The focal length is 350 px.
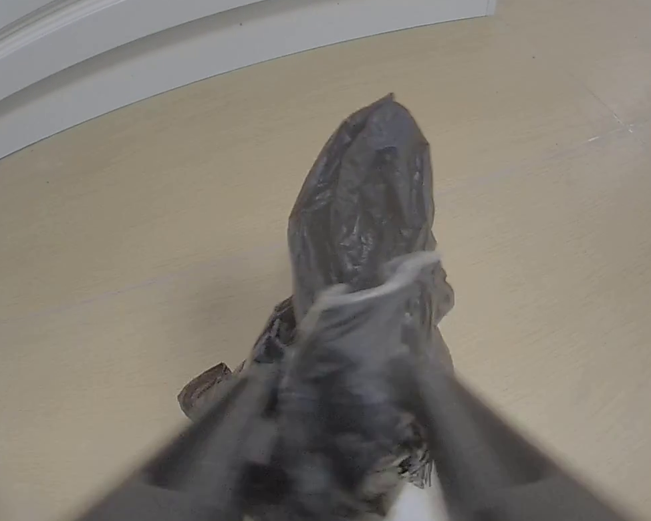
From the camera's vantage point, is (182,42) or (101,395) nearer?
(101,395)

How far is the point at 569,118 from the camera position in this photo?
292 millimetres

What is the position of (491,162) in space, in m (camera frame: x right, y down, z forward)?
(0.147, -0.082, 0.277)

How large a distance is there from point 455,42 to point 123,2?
0.391 m

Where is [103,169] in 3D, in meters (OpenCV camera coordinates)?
(-0.239, -0.088, 0.325)

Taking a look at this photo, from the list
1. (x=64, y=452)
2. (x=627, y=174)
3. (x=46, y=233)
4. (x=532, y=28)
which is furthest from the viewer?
(x=532, y=28)

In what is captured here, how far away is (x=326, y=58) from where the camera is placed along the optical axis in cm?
36.7

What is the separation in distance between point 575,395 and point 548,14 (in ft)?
1.791

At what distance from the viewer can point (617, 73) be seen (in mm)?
320

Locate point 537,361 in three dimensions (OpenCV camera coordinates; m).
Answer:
(0.135, 0.070, 0.204)

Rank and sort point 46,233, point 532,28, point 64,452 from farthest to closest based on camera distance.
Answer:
point 532,28
point 46,233
point 64,452

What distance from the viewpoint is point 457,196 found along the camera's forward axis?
0.871ft

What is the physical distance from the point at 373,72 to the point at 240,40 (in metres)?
0.160

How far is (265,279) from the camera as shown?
252 mm

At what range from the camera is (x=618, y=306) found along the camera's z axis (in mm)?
208

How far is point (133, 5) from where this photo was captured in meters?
0.264

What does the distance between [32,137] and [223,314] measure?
389 mm

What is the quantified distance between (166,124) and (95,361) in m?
0.251

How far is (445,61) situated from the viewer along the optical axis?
1.139 ft

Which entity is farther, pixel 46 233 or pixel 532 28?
pixel 532 28

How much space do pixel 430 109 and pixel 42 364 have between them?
417mm

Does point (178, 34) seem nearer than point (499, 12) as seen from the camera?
Yes

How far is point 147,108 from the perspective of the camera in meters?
0.364
